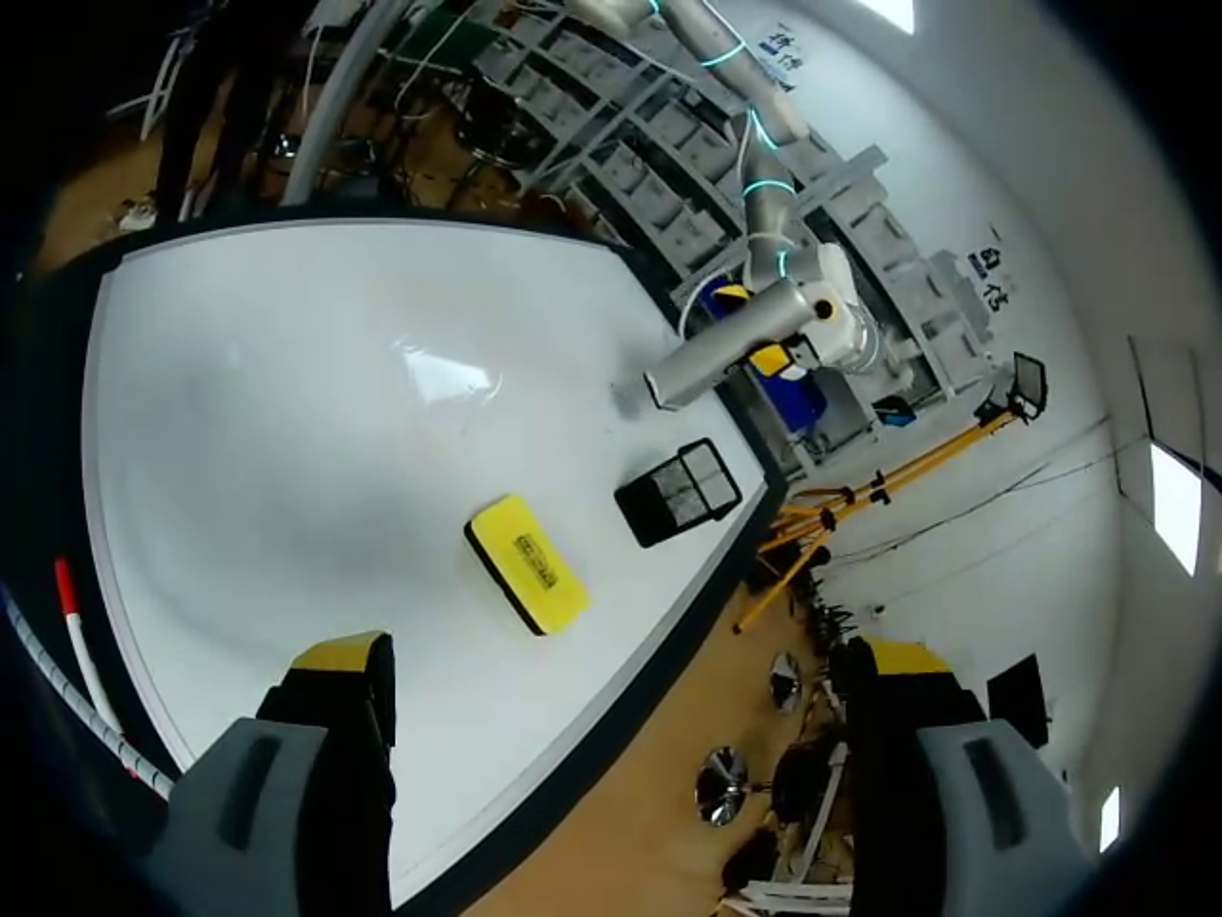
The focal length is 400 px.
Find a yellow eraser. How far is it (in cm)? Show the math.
Position in the image: (506, 535)
Endpoints: (487, 509), (568, 623)
Span in the image = √((568 − 487)² + (623 − 509)²) = 140 px
True span ≈ 10.8 cm
Depth = focal length × true span ÷ span in the image = 400 × 10.8 ÷ 140 = 30.9 cm
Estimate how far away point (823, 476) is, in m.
2.066
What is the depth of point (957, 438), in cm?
144.8
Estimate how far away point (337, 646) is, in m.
0.072
